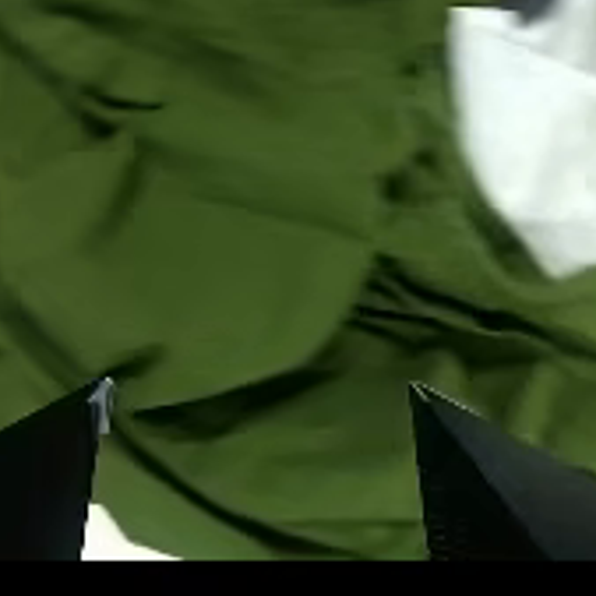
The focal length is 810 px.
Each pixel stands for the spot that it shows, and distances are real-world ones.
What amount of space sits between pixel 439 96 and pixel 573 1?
8.0cm

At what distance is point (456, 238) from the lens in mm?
383

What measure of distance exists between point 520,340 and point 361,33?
16.5cm

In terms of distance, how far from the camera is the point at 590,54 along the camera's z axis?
1.318 ft

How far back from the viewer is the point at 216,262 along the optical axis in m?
0.36

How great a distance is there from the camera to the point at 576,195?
39.3 centimetres

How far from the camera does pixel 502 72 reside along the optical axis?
15.79 inches

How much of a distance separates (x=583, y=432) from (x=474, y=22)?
203 mm

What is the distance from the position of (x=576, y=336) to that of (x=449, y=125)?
0.383ft

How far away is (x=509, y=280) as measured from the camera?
1.248 feet

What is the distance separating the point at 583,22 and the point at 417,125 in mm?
96

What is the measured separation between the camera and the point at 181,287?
1.172ft

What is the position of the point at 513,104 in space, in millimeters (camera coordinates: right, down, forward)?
(104, -94, 399)

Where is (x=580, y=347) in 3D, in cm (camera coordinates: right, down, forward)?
(13.0, 2.3, 38.2)

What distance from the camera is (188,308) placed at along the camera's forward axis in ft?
1.17

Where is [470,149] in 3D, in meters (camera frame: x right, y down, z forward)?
(0.083, -0.071, 0.397)

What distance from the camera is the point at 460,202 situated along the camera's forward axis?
39.1 centimetres

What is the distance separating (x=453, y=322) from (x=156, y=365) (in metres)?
0.14
